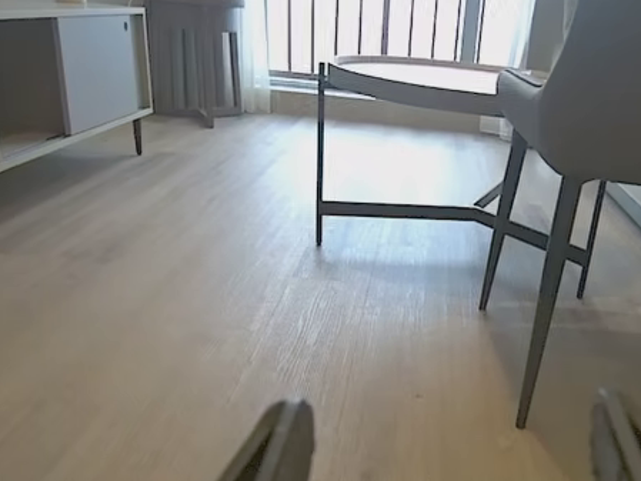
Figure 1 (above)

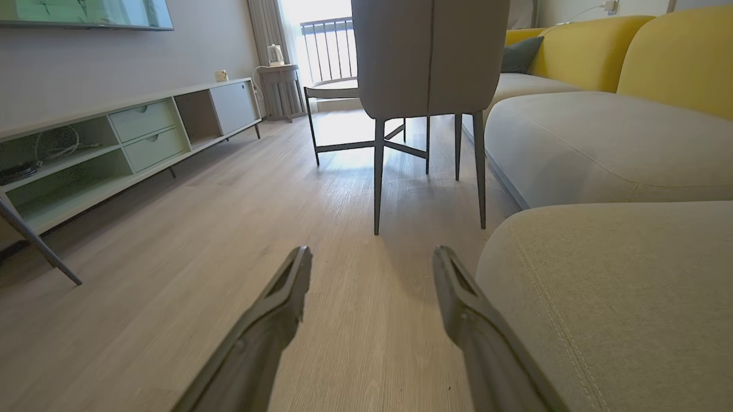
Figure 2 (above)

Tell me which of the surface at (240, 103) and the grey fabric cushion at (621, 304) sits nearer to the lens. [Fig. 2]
Depth-wise, of the surface at (240, 103) and the grey fabric cushion at (621, 304), the nearer is the grey fabric cushion at (621, 304).
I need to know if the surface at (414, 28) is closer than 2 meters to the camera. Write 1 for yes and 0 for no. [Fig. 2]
1
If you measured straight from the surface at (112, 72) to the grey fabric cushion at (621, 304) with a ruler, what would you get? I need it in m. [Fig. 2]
Measured point to point, the surface at (112, 72) and the grey fabric cushion at (621, 304) are 2.57 meters apart.
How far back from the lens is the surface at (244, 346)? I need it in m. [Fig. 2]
Measured from the camera, the surface at (244, 346) is 0.07 meters away.
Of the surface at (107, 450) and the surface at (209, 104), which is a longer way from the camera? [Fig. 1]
Out of the surface at (107, 450) and the surface at (209, 104), the one further from the camera is the surface at (209, 104).
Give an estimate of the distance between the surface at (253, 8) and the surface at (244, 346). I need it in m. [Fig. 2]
The real-world distance between the surface at (253, 8) and the surface at (244, 346) is approximately 4.41 meters.
